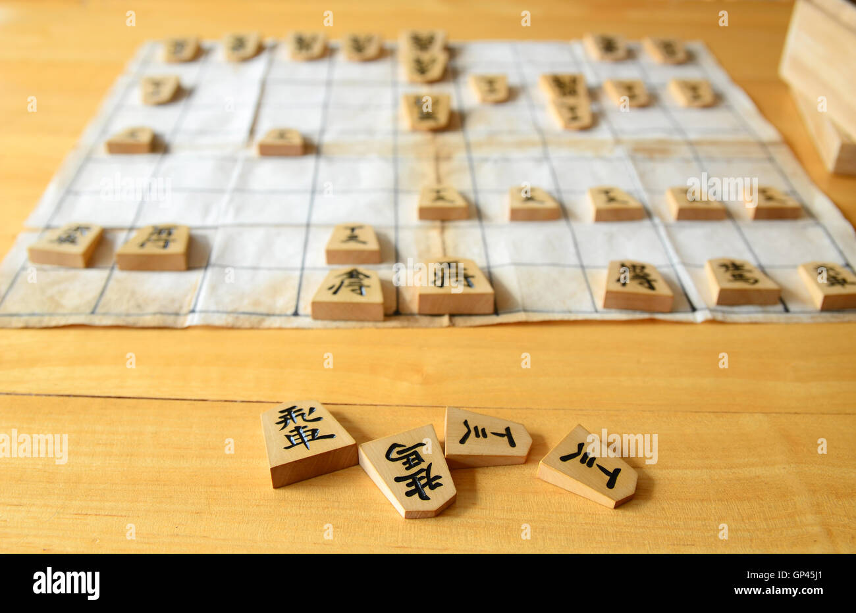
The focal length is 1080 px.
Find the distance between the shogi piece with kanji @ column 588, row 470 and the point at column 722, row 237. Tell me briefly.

Best guess: 131 millimetres.

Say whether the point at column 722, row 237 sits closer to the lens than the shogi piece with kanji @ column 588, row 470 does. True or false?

false

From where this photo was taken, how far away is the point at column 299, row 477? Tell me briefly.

283 millimetres.

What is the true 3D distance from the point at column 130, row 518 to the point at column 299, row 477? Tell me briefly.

About 44 millimetres.

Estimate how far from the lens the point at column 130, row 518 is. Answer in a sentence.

Its depth is about 273 millimetres.

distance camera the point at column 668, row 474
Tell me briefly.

Roughly 287 millimetres from the viewpoint.

